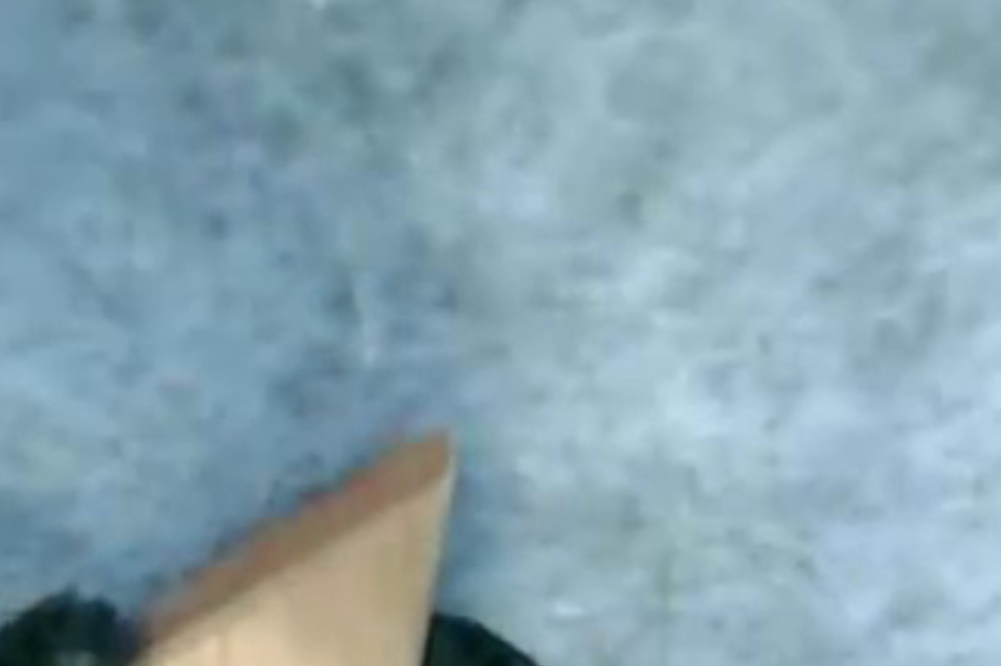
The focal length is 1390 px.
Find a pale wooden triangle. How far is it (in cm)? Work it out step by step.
Location: (305, 652)
Endpoints: (145, 617), (420, 663)
Size in the image = √((420 - 145)² + (663 - 617)²) = 279 px
True size ≈ 2.1 cm
Depth = focal length × true size / size in the image = 1390 × 2.1 / 279 = 10.5 cm
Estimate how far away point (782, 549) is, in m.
0.105
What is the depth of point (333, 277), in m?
0.093
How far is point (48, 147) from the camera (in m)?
0.089
